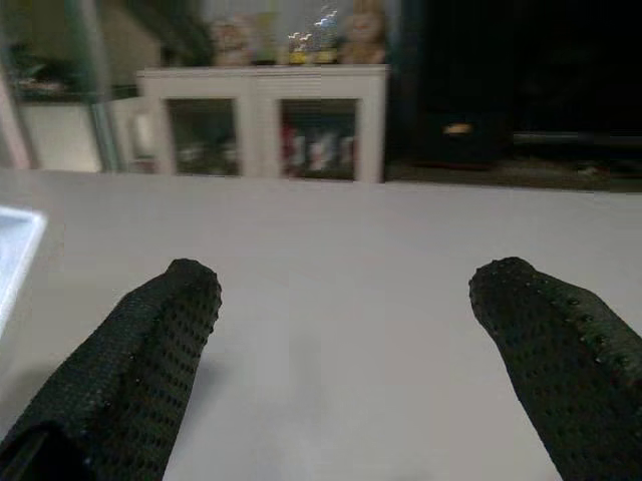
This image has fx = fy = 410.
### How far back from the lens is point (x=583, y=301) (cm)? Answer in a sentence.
Relative to the camera, point (x=583, y=301) sits at a depth of 7.6 cm.

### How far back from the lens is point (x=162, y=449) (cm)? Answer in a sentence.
Relative to the camera, point (x=162, y=449) sits at a depth of 7.2 cm.

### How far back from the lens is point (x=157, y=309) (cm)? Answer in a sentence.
Relative to the camera, point (x=157, y=309) sits at a depth of 7.4 cm.

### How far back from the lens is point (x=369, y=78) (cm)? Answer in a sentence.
Relative to the camera, point (x=369, y=78) sits at a depth of 101.6 cm.

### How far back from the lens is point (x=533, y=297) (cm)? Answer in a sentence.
Relative to the camera, point (x=533, y=297) sits at a depth of 8.2 cm.

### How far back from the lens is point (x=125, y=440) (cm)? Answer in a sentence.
Relative to the camera, point (x=125, y=440) sits at a depth of 6.2 cm.

